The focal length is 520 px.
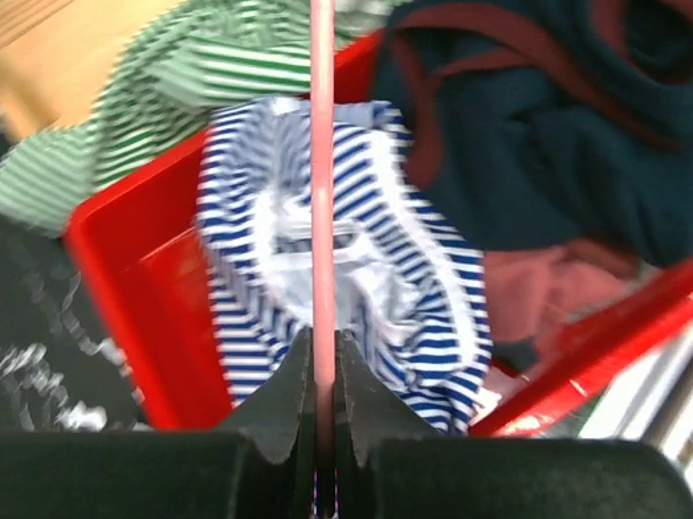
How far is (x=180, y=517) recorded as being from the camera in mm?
36

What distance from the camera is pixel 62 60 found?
1.707 ft

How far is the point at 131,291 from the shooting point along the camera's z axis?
1.241 ft

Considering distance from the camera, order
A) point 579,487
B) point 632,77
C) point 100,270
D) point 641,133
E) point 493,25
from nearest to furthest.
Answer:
point 579,487 < point 632,77 < point 641,133 < point 493,25 < point 100,270

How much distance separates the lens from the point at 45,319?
42.2cm

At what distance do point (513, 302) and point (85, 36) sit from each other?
1.632ft

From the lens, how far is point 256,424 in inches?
3.12

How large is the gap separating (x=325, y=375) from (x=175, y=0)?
54.4 centimetres

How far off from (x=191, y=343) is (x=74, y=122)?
0.261 metres

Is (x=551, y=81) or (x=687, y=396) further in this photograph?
(x=687, y=396)

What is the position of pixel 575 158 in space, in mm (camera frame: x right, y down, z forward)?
(124, -55, 283)

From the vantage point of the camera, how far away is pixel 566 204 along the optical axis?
299mm

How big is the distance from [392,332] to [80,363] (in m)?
0.272

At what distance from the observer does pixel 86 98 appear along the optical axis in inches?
19.61

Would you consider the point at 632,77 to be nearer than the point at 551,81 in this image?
Yes

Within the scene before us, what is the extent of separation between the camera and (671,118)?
0.870 ft

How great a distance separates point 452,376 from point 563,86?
0.182 metres

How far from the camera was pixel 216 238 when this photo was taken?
0.309 meters

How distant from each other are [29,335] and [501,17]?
1.388 ft

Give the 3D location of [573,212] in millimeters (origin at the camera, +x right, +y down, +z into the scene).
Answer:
(131, -27, 302)

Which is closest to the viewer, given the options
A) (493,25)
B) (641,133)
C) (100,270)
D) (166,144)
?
(641,133)

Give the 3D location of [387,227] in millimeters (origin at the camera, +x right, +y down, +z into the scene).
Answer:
(25, -20, 316)

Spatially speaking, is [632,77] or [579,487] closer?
[579,487]
